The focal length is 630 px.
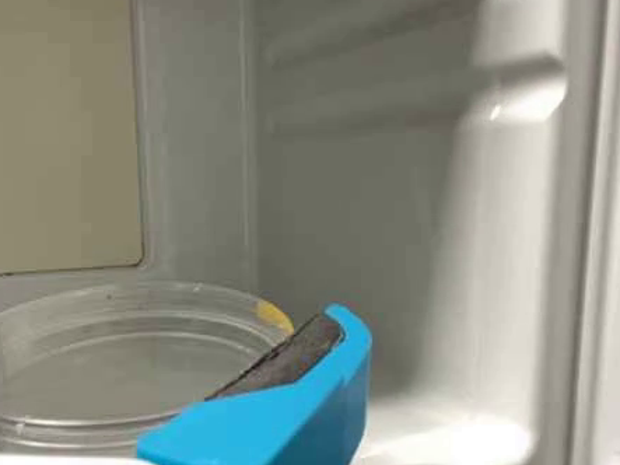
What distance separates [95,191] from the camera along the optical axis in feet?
1.203

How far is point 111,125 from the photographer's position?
1.200ft

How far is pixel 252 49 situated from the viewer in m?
0.392

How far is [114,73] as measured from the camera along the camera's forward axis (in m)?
0.364

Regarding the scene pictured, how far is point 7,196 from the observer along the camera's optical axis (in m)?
0.349

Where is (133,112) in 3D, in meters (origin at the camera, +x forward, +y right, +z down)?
(0.371, -0.102, -0.069)

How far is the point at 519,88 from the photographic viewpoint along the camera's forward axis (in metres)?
0.226

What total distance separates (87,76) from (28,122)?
41 millimetres

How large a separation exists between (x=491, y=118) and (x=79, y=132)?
23.2cm

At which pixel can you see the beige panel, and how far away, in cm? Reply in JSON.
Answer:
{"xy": [48, 115], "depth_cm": 35.2}

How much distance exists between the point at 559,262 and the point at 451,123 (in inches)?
2.86

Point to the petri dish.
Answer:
(114, 359)

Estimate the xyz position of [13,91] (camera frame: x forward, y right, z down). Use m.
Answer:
(0.345, -0.158, -0.075)

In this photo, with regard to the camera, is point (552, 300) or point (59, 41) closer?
point (552, 300)

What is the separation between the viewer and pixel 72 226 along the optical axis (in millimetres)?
364

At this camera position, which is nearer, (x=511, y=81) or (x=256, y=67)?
(x=511, y=81)

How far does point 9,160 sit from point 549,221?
28.0cm

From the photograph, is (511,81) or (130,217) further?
(130,217)

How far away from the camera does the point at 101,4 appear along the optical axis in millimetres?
357
